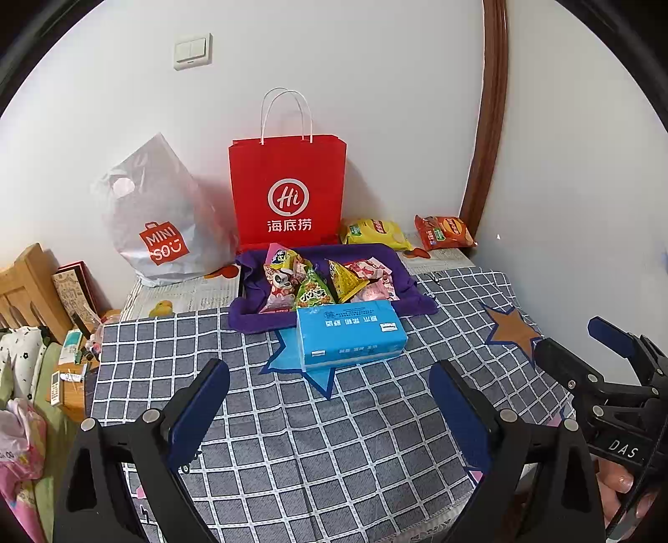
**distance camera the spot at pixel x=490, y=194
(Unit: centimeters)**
65 cm

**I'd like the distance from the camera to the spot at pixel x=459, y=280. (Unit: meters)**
0.57 m

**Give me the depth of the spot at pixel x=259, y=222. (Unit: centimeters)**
52 cm

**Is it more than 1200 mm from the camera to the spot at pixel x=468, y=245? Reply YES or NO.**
NO

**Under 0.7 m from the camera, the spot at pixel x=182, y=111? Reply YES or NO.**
YES

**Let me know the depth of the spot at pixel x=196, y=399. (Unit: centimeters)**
8 cm

